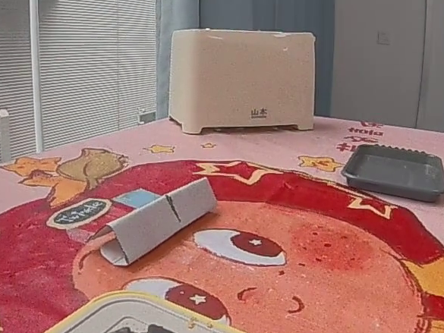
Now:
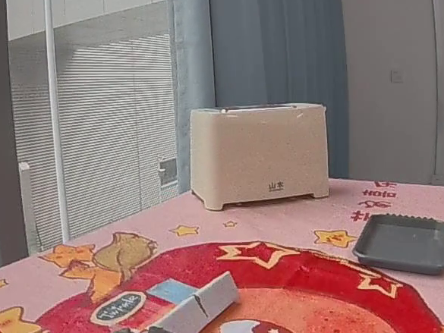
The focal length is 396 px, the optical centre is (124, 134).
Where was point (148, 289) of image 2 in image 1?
[115, 197]
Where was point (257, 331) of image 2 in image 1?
[237, 241]
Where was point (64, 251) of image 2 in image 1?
[26, 162]
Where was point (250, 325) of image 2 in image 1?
[228, 234]
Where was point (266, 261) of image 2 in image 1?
[247, 178]
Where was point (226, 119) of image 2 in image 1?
[210, 39]
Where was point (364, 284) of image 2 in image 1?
[355, 203]
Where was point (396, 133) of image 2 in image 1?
[379, 95]
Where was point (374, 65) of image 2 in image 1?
[362, 25]
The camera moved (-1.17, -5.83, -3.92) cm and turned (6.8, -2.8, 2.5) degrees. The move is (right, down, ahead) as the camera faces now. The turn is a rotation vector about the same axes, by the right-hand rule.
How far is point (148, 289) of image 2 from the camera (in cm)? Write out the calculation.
In image 1: (115, 197)
Lens distortion: too large to triangulate
Depth ~ 38.5 cm
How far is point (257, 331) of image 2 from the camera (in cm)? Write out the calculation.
In image 1: (237, 241)
Lens distortion: too large to triangulate
Depth ~ 29.5 cm
